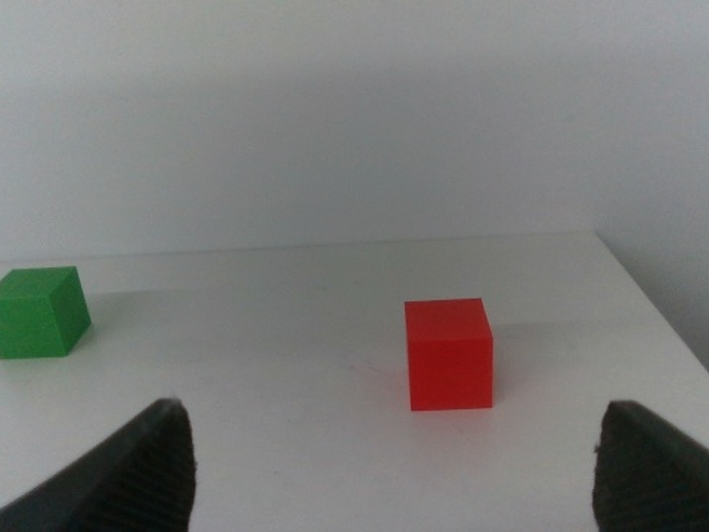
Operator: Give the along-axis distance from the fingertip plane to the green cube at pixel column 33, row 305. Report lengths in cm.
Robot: 33.6 cm
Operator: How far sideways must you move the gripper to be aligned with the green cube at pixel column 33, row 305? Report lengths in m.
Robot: Left 0.242 m
